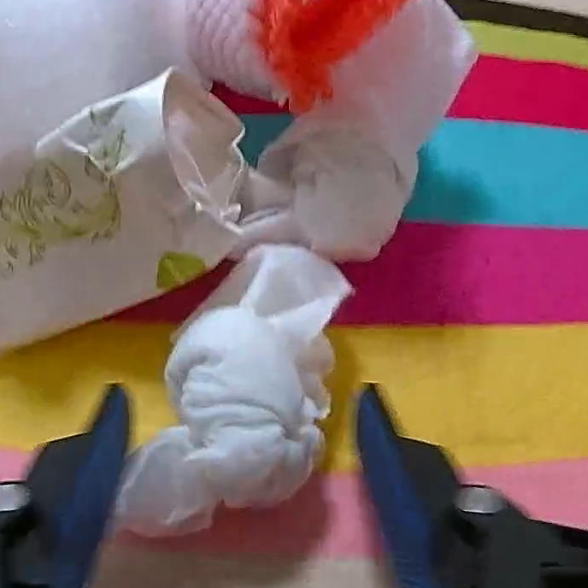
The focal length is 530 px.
[request] Which side edge of the frame is the printed paper bag at pixel (67, 226) farthest from: left or right?
[reply] Right.
[request] If the left and right halves of the photo were swapped, would the part of the printed paper bag at pixel (67, 226) end up in the left half?
[reply] No.
